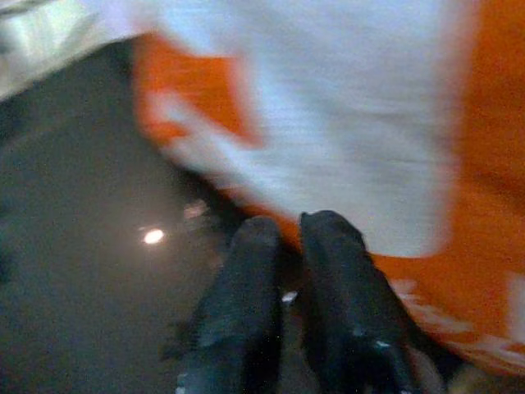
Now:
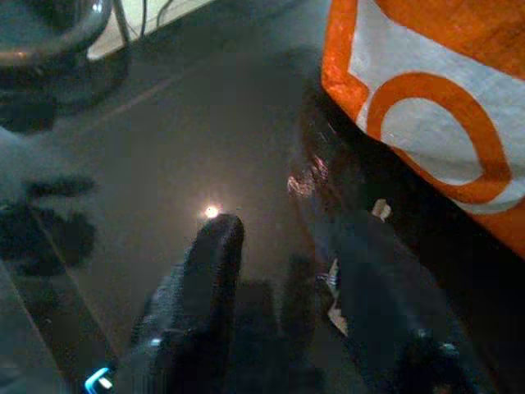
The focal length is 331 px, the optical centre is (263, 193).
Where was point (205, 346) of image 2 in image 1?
on the gripper
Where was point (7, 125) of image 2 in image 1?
out of view
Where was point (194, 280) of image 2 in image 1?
on the gripper
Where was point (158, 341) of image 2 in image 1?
on the gripper
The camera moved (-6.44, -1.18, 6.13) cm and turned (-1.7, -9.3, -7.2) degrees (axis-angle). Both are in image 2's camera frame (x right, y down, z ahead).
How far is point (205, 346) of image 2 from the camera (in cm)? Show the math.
Match in image 1: it moves with the camera, so can't triangulate
Depth ≈ 6.1 cm
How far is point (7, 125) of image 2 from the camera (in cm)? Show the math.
Match in image 1: out of view, so can't triangulate
Depth ≈ 18.2 cm
